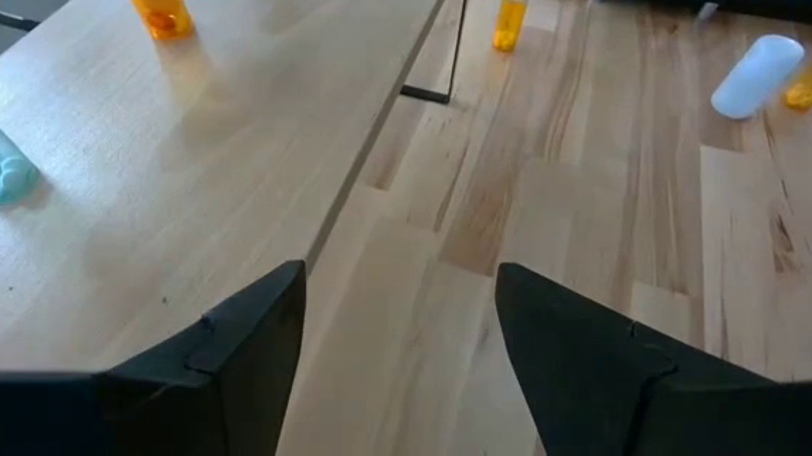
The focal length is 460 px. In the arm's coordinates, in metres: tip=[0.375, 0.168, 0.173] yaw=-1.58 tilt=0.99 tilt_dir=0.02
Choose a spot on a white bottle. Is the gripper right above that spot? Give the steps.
White bottle: at (770, 61)
Where the gripper would land: (404, 436)
Offset right in the image ≈ 0.286 m
Offset up in the image ≈ 0.240 m
Image right, in the arm's axes = (cos(yaw), sin(yaw)) = (cos(-1.58), sin(-1.58)) = (-0.009, -1.000)
Image up, in the arm's axes = (-sin(yaw), cos(yaw)) = (1.000, -0.009)
Move = offset right · image right + offset up · image up = 0.286 · (-0.009, -1.000) + 0.240 · (1.000, -0.009) = (0.237, -0.288) m
New position = tip + move = (0.375, 0.168) + (0.237, -0.288) = (0.612, -0.120) m
Distance to move = √(0.237² + (-0.288)²) = 0.373 m
Lined up (within 0.02 m)? 0.373 ≥ 0.02, so no
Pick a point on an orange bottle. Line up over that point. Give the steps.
Orange bottle: at (172, 16)
Where the gripper would land: (404, 436)
Offset right in the image ≈ -0.108 m
Offset up in the image ≈ 0.161 m
Image right, in the arm's axes = (cos(yaw), sin(yaw)) = (cos(-1.58), sin(-1.58)) = (-0.009, -1.000)
Image up, in the arm's axes = (-sin(yaw), cos(yaw)) = (1.000, -0.009)
Move = offset right · image right + offset up · image up = -0.108 · (-0.009, -1.000) + 0.161 · (1.000, -0.009) = (0.162, 0.107) m
New position = tip + move = (0.375, 0.168) + (0.162, 0.107) = (0.537, 0.275) m
Distance to move = √(0.162² + 0.107²) = 0.194 m
Already lined up (within 0.02 m)? 0.194 ≥ 0.02, so no
